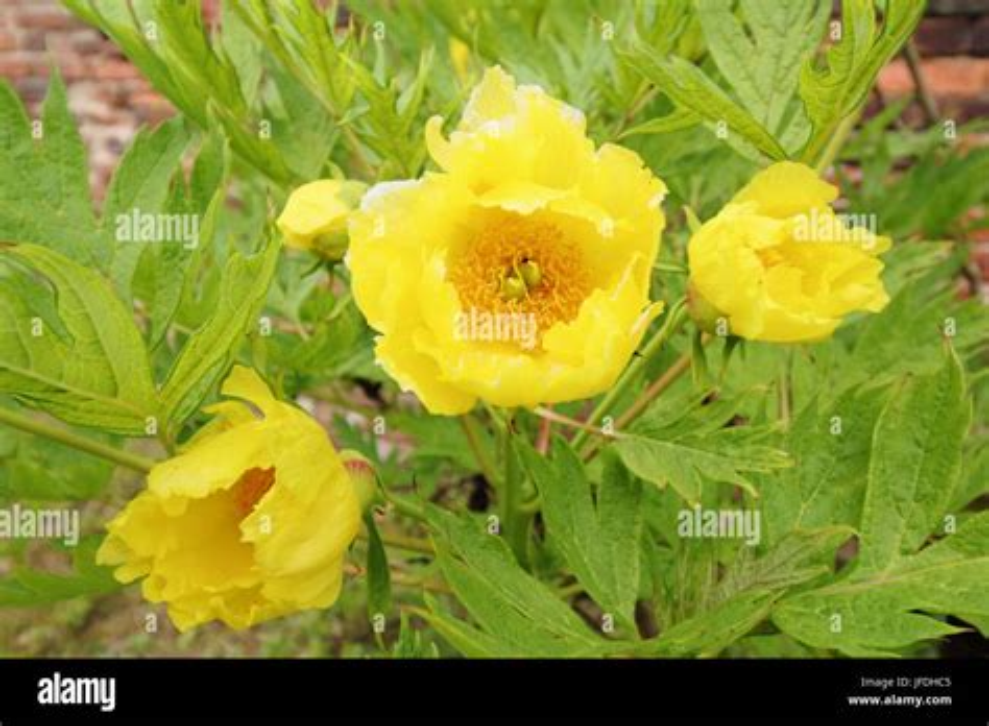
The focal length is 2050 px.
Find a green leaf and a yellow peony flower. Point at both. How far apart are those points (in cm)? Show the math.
Green leaf: at (914, 464), depth ≈ 75.6 cm
Yellow peony flower: at (510, 259), depth ≈ 71.0 cm
Difference across the image ≈ 16.6 cm
Depth difference = 75.6 - 71.0 = 4.6 cm
Total distance = √(difference across the image² + depth difference²) = √(16.6² + 4.6²) = 17.2 cm
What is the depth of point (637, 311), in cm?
65.9
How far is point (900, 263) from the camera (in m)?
1.095
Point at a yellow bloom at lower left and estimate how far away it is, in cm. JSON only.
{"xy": [240, 516], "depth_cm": 71.4}
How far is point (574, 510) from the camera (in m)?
0.763
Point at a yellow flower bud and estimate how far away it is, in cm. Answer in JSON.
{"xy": [785, 259], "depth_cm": 70.6}
